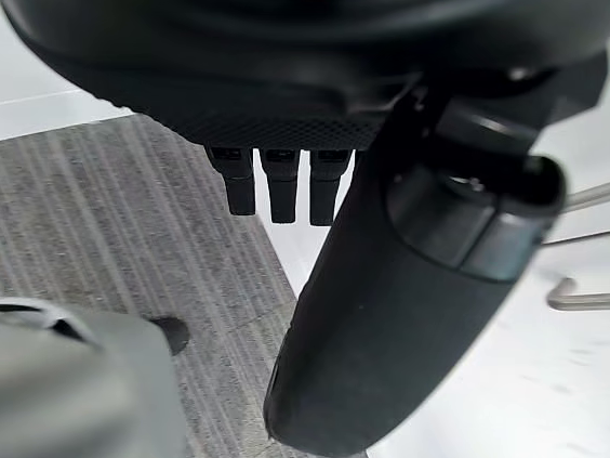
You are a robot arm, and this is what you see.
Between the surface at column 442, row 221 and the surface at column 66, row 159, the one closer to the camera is the surface at column 442, row 221.
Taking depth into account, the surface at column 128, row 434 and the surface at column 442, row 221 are 15 centimeters apart.
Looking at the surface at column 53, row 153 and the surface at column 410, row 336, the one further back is the surface at column 53, row 153.
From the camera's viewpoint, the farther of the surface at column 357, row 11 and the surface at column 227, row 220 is the surface at column 227, row 220.
